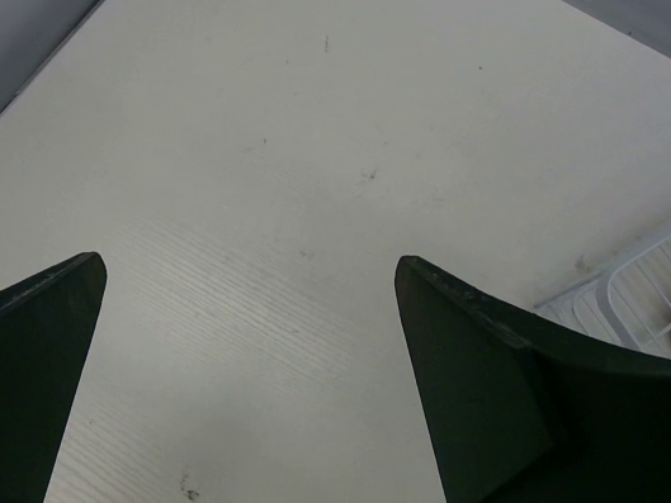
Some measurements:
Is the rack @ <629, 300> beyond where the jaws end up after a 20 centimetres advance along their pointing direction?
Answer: no
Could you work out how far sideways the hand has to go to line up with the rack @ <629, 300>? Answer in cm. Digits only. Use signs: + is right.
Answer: 30.5
